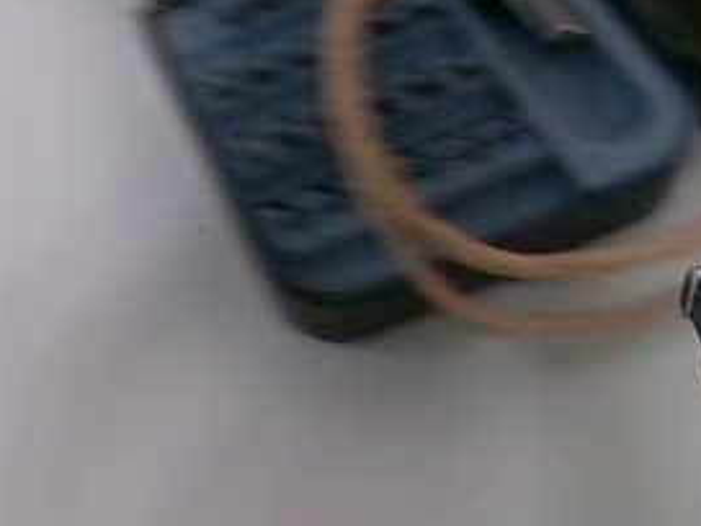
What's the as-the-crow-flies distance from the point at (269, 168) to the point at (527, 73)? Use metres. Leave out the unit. 0.046
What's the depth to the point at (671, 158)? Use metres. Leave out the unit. 0.167
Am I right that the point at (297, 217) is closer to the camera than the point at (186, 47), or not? Yes
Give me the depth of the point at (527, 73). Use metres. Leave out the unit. 0.176
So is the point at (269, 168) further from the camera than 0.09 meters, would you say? Yes
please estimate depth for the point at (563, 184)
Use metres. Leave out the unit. 0.165
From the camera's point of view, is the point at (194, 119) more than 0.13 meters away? Yes
